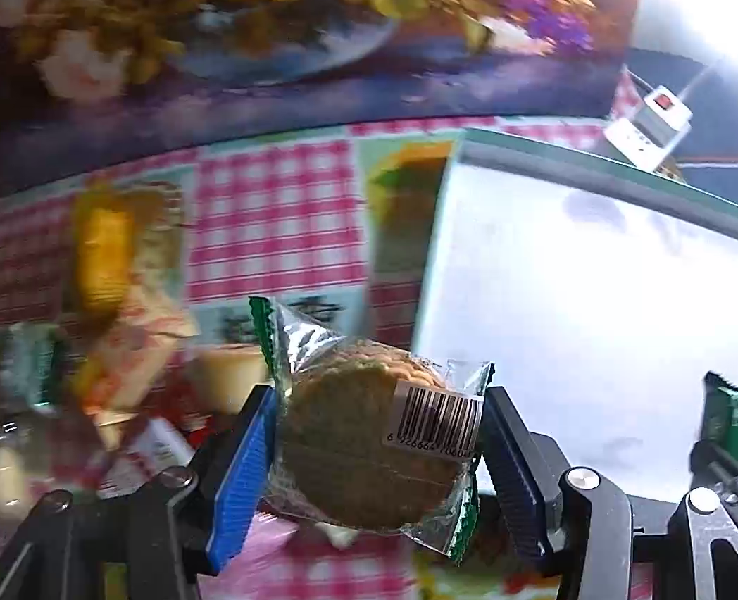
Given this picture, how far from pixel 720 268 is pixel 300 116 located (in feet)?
1.188

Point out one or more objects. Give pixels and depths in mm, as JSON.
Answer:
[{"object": "checked tablecloth", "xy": [275, 213], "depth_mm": 296}, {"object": "round biscuit", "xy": [367, 453], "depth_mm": 105}]

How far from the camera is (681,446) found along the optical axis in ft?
0.727

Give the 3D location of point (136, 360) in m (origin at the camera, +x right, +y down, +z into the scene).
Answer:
(-0.135, 0.037, 0.225)

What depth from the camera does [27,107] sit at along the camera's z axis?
0.839 ft

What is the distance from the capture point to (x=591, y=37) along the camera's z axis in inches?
10.26

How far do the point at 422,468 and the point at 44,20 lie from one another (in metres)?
0.370

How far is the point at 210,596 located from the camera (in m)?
0.176

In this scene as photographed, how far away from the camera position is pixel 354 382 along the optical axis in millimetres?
109

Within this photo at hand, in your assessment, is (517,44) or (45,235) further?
(45,235)

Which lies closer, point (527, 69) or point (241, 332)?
point (241, 332)

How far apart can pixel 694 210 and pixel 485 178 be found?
18.5 centimetres

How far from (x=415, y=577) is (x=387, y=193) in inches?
9.84

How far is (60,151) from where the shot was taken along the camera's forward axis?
298mm

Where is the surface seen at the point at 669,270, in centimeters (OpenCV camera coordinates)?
(22.4, -2.0, 26.7)

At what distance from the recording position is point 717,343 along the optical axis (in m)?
0.245

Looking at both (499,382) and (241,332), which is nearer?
(499,382)

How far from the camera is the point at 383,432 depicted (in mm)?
106
